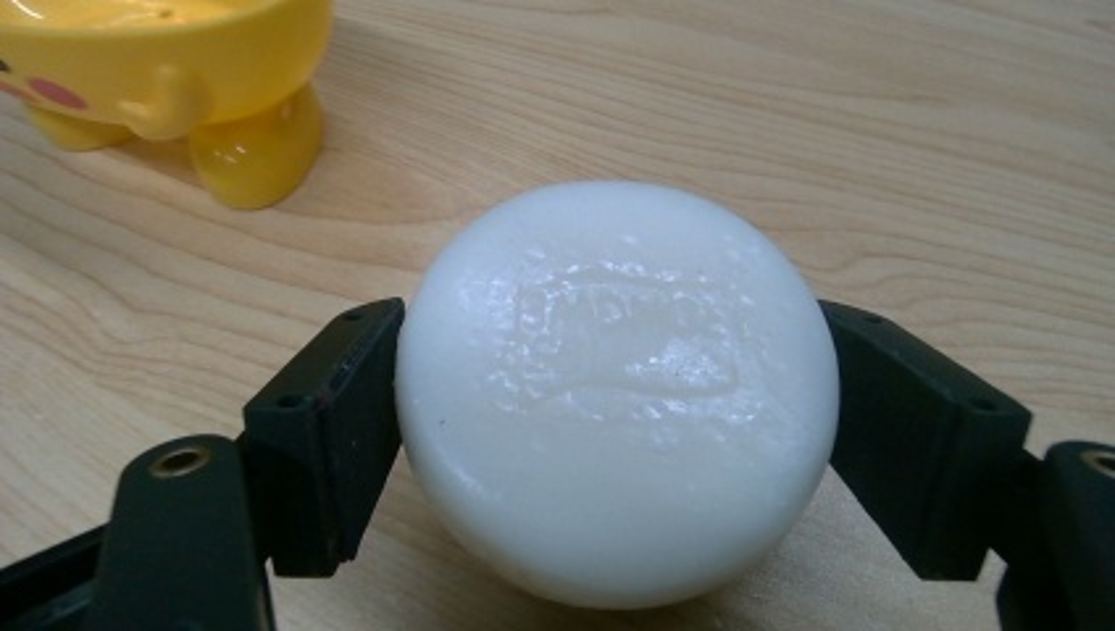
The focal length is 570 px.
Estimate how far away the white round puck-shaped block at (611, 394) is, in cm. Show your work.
True size ~ 6.1 cm
Endpoints: (398, 394), (837, 394)
Size in the image = 837 - 398 = 439 px
Depth = focal length * true size / size in the image = 570 * 6.1 / 439 = 7.9 cm
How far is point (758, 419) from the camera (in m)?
0.074
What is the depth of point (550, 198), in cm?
9.0
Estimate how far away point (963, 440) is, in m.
0.068
